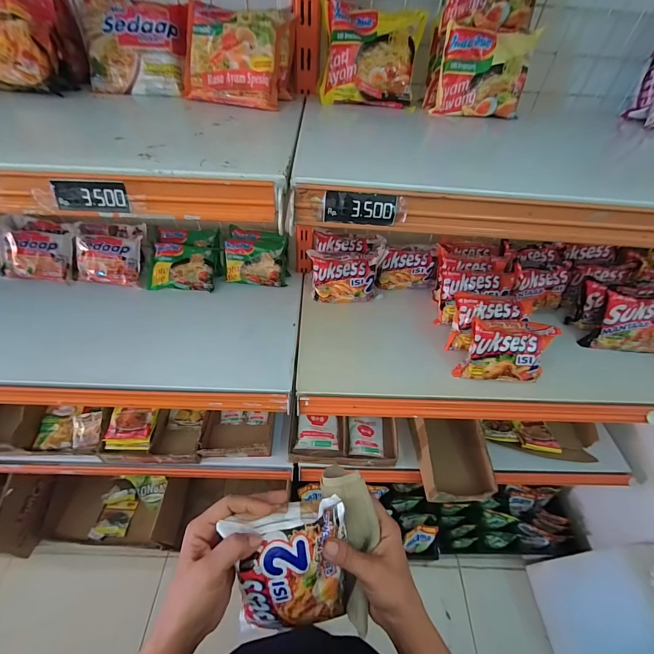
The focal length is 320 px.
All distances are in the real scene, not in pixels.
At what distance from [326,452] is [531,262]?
0.66m

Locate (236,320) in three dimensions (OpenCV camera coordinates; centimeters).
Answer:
(-19.1, -1.4, 67.9)

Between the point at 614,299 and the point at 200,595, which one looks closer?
the point at 200,595

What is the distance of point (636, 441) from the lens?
884 mm

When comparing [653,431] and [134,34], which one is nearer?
[134,34]

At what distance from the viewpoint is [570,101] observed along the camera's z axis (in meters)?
0.58

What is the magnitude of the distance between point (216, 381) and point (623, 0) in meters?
0.91

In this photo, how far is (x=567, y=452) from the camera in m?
0.90

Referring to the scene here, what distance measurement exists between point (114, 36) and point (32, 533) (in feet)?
4.47

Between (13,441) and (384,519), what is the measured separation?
93.1 centimetres

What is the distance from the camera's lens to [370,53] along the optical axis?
44.2cm

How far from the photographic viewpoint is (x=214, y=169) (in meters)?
0.29

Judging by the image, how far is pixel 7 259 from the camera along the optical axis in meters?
0.70

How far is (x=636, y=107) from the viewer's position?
0.53m

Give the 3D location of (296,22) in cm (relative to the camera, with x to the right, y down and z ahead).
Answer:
(-4.3, -43.0, 45.4)

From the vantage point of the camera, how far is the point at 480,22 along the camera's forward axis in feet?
1.46

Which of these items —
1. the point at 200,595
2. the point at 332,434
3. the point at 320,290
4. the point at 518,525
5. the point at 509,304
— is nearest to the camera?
the point at 200,595

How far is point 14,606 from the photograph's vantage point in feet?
3.70

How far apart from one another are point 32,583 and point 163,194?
65.32 inches

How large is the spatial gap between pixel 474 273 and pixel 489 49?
1.194 feet

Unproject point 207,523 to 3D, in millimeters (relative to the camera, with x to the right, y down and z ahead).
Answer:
(-111, 182, 298)

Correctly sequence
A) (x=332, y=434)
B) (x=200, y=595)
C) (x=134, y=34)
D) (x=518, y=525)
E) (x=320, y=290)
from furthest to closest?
(x=518, y=525) → (x=332, y=434) → (x=320, y=290) → (x=134, y=34) → (x=200, y=595)
